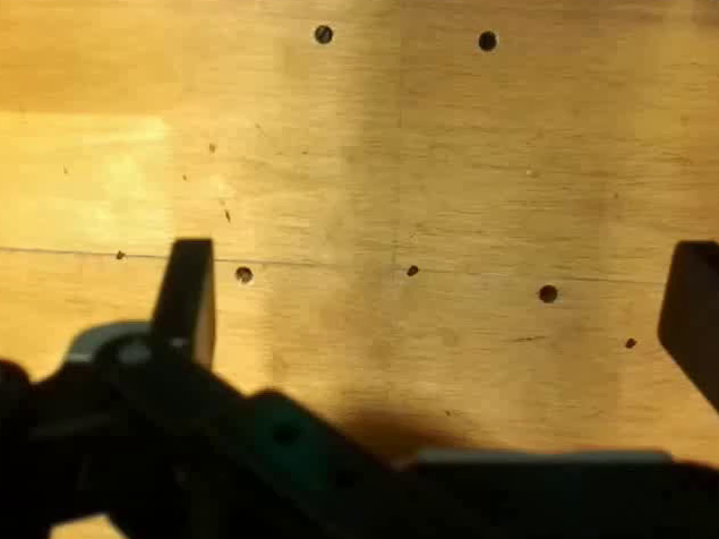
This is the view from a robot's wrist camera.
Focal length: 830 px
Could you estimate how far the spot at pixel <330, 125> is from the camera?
It's 433 mm away.
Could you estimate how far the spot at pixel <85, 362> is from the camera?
It's 117 mm away.
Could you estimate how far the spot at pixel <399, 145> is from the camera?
It's 433 mm away.
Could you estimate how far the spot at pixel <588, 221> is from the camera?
It's 433 mm away.
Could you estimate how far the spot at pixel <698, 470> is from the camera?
It's 99 mm away.
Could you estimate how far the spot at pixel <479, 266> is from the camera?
It's 442 mm away.
